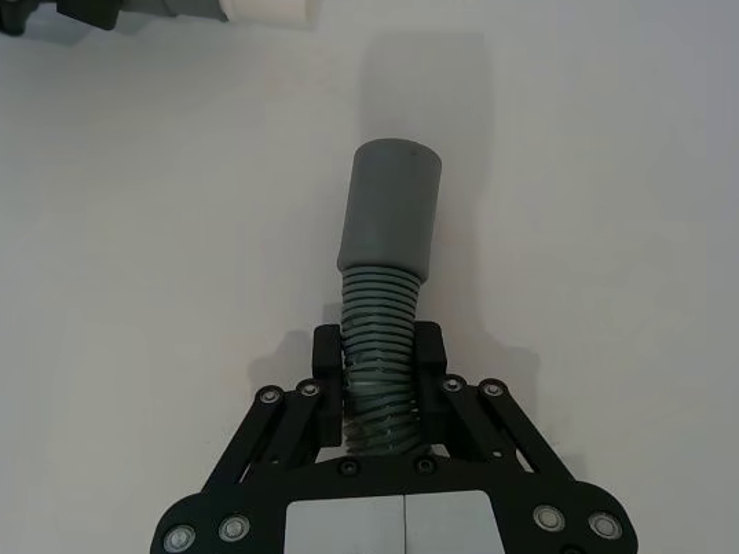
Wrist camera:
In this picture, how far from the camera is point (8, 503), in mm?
156 mm.

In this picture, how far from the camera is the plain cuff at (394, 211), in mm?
164 mm.

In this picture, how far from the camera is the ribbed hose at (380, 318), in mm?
160 mm.

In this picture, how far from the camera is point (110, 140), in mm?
174 mm.

